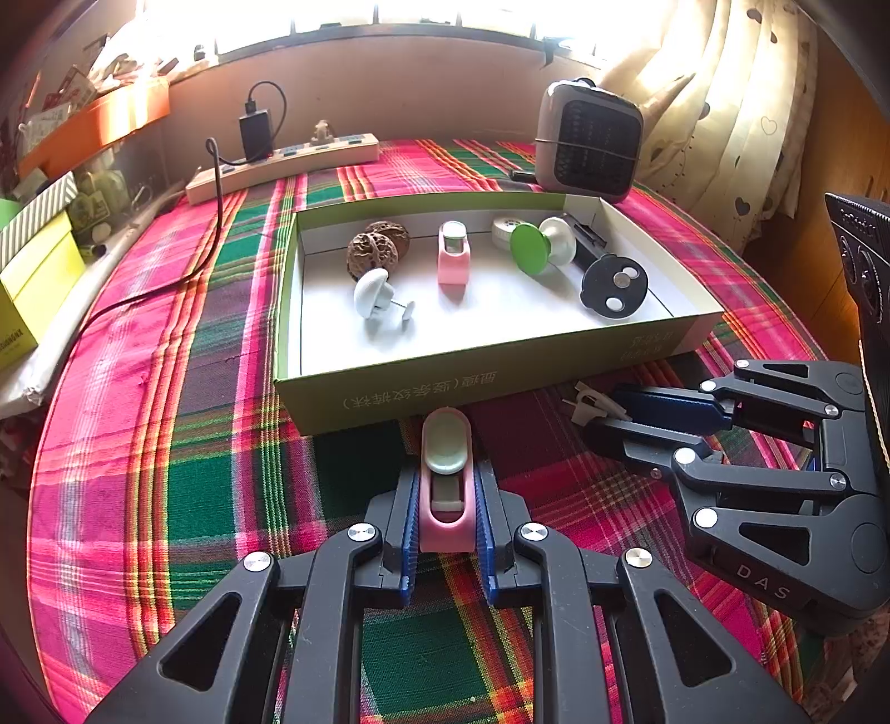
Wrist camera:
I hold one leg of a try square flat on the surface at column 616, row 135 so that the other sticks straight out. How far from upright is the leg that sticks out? 84 degrees.
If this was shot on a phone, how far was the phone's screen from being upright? 49 degrees.
